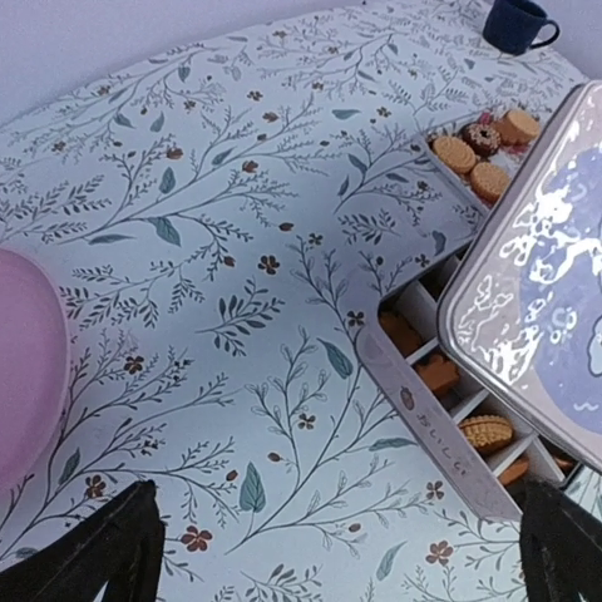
Question: Would shifting the gripper to the right, as the camera sees it, shrink its sideways misalignment with the lid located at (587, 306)? Format: JSON
Answer: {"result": "yes"}

Question: On a round trip from its current spot to the lid and back, does the gripper's return leg head left in the camera view? Format: JSON
Answer: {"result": "yes"}

